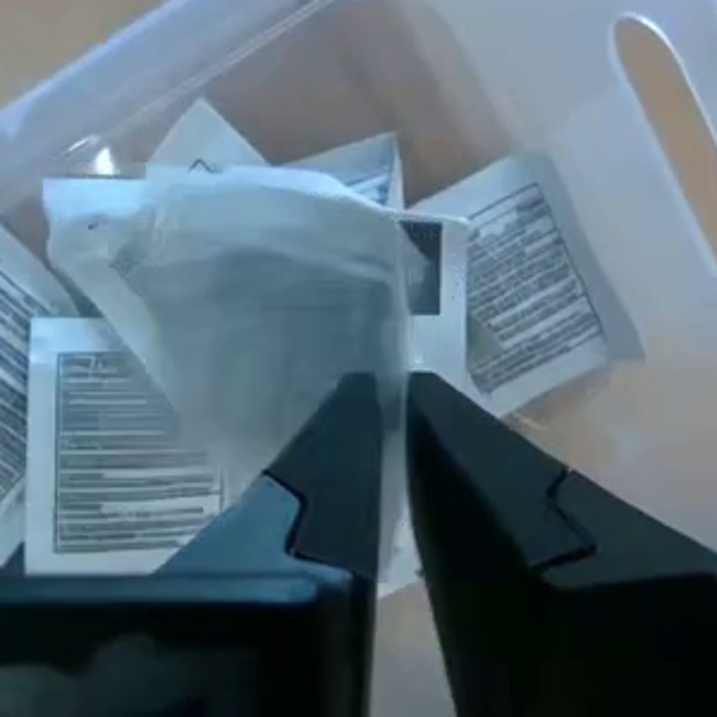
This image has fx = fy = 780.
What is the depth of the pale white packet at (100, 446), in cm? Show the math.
Actual span ≈ 3.5 cm
Opposite edges: (30, 445), (202, 449)
Apparent span = √((202 - 30)² + (449 - 445)²) = 172 px
Distance = focal length × actual span / apparent span = 780 × 3.5 / 172 = 15.9 cm
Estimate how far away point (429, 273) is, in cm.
15.9
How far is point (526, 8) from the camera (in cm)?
17.8
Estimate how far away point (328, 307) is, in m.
0.154
